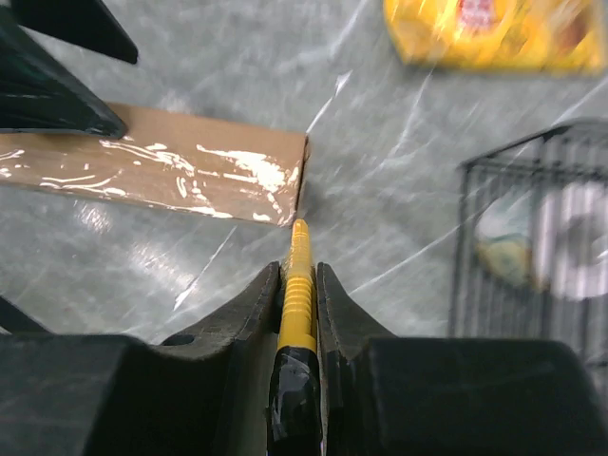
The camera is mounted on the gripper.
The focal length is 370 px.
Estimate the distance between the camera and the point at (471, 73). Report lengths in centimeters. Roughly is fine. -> 43cm
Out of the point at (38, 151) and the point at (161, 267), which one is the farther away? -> the point at (161, 267)
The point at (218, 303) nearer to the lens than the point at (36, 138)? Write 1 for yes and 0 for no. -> 0
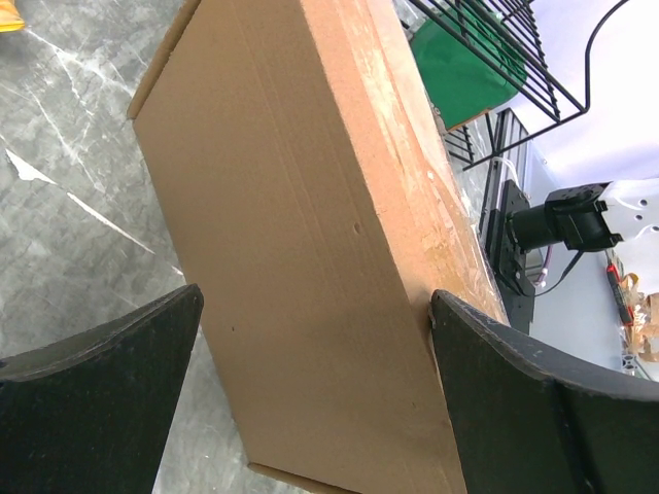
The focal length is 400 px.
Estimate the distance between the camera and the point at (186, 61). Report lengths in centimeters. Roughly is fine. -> 21cm
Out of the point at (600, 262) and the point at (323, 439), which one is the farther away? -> the point at (600, 262)
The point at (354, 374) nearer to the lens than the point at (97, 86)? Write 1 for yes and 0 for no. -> 1
